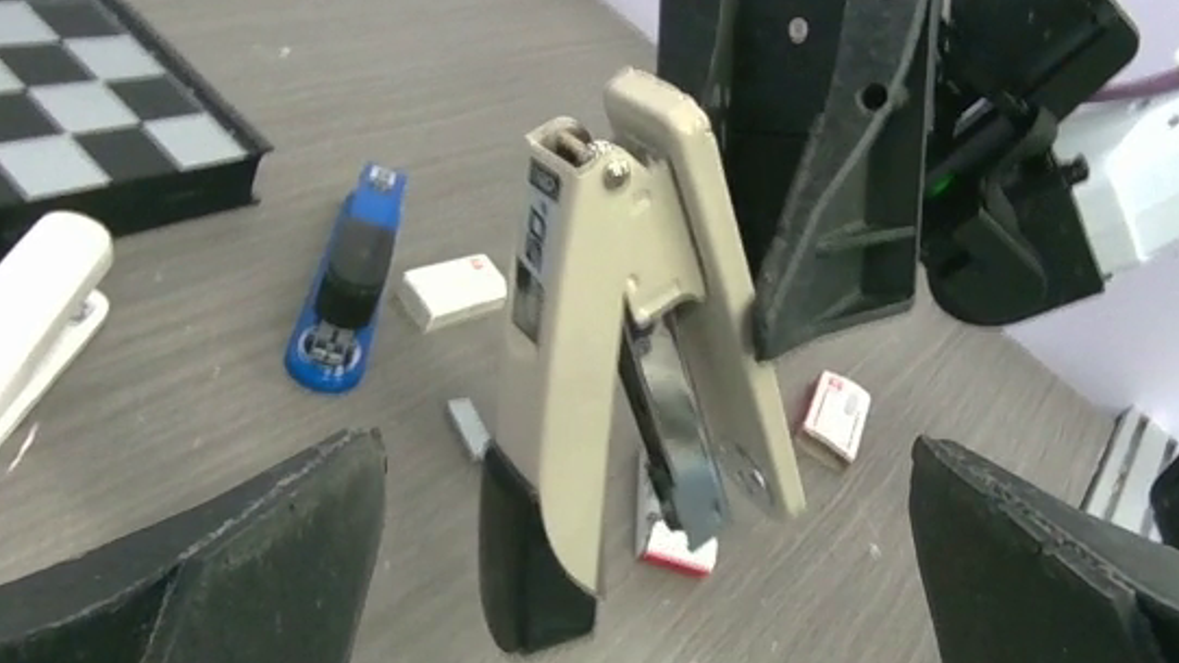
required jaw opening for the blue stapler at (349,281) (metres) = 0.03
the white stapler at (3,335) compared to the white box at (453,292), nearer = white stapler
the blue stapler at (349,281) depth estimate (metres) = 0.42
